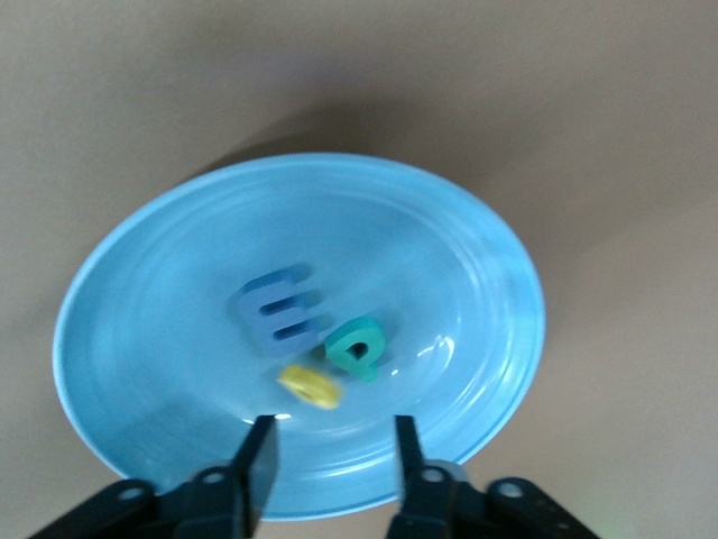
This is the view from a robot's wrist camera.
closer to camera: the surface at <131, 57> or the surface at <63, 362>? surface at <131, 57>
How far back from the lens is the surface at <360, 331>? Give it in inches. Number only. 7.4
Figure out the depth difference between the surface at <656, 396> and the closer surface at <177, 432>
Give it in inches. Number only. 2.7
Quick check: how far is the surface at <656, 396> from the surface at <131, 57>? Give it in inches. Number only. 12.7
